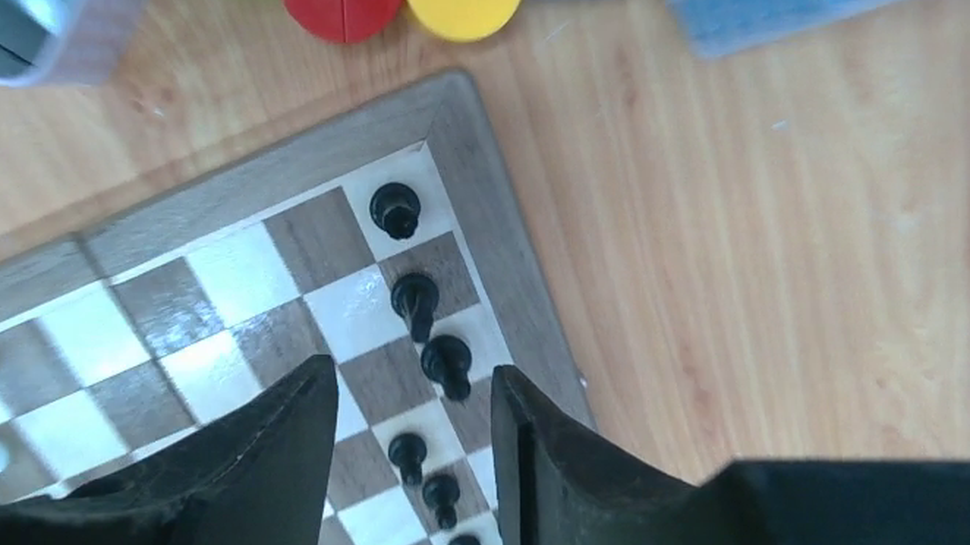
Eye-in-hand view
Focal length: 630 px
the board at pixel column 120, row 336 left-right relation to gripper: left
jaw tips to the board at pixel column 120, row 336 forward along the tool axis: 5.1 cm
